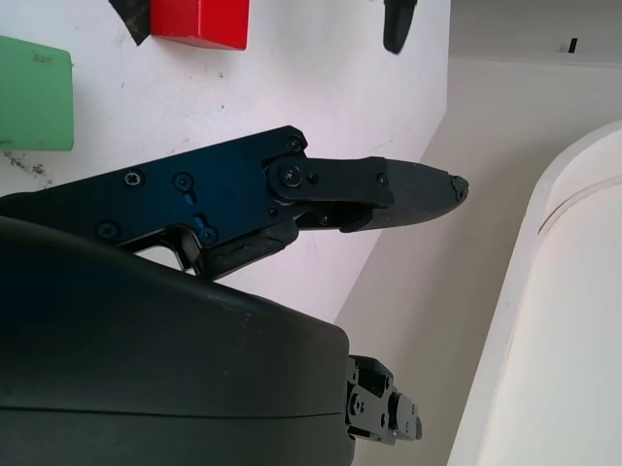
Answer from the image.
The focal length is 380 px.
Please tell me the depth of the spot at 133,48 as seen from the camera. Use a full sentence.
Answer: The range from the camera to the spot at 133,48 is 0.249 m.
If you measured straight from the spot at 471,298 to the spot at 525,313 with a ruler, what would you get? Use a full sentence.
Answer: The 3D distance between the spot at 471,298 and the spot at 525,313 comes to 0.137 m.
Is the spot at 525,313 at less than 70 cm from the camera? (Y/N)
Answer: N
